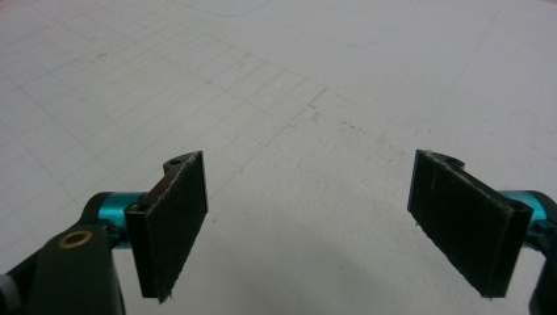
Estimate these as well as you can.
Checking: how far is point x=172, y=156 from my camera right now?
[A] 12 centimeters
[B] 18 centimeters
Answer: B
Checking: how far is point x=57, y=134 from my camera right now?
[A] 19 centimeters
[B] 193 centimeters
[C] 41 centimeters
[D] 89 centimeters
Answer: A
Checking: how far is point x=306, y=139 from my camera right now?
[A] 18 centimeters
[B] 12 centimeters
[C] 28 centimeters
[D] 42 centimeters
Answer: A
